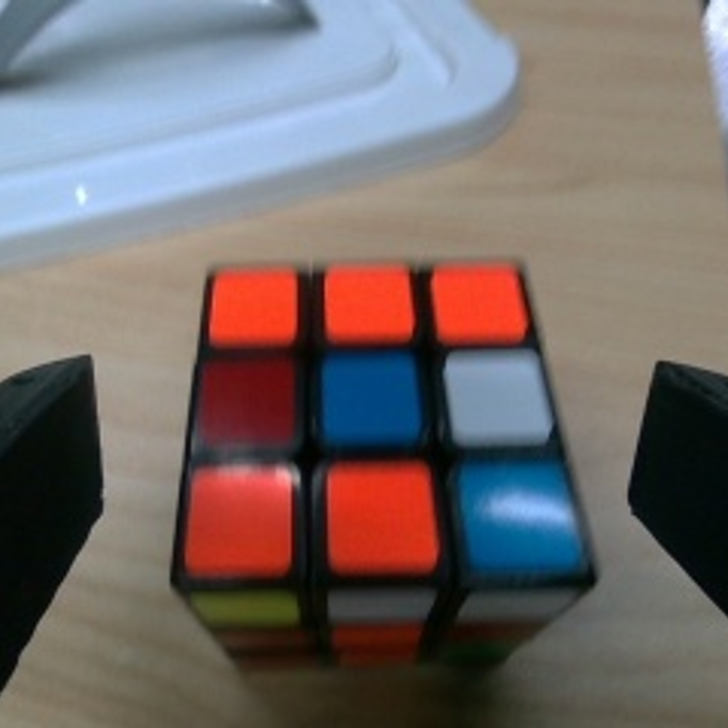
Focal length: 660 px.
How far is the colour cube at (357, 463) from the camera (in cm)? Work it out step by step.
Physical span ≈ 5.5 cm
Opposite edges: (185, 466), (564, 461)
Span in the image = √((564 - 185)² + (466 - 461)²) = 379 px
Distance = focal length · physical span / span in the image = 660 · 5.5 / 379 = 9.6 cm
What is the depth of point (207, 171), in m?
0.205
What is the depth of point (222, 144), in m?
0.213
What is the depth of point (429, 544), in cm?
9.0
